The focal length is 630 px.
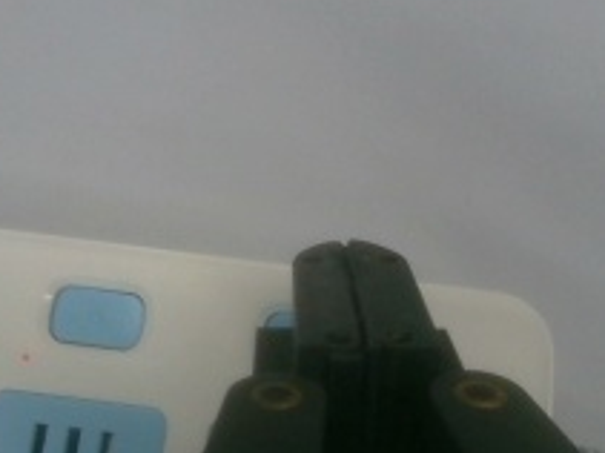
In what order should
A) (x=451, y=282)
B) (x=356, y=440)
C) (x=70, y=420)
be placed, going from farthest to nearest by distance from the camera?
(x=451, y=282)
(x=70, y=420)
(x=356, y=440)

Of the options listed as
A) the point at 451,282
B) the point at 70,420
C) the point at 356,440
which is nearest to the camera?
the point at 356,440

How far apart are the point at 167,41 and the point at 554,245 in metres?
0.118

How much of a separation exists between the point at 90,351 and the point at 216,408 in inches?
1.07

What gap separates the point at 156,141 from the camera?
0.541 feet

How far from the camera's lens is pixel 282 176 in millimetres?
165

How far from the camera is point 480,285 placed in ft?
0.532

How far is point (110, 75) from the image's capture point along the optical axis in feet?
0.553

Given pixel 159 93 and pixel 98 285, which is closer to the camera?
pixel 98 285

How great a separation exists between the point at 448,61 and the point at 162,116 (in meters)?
0.081

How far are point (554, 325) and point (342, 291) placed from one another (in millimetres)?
93

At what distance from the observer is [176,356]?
12.2 centimetres

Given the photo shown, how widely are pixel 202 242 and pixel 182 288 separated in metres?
0.035

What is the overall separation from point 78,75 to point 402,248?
9.8 centimetres

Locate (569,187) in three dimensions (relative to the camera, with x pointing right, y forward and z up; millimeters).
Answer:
(72, 171, 10)

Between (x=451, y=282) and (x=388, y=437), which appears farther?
(x=451, y=282)

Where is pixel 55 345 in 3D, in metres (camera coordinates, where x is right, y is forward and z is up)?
(-0.048, 0.120, -0.023)

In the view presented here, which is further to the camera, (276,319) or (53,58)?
(53,58)

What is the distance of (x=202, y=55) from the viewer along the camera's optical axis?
17.2 centimetres

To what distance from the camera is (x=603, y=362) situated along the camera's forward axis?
159 mm

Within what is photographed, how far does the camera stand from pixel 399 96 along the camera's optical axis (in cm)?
17.4

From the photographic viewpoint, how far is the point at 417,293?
90 millimetres

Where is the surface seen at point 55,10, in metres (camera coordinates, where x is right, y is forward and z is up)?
(-0.068, 0.172, 0.060)
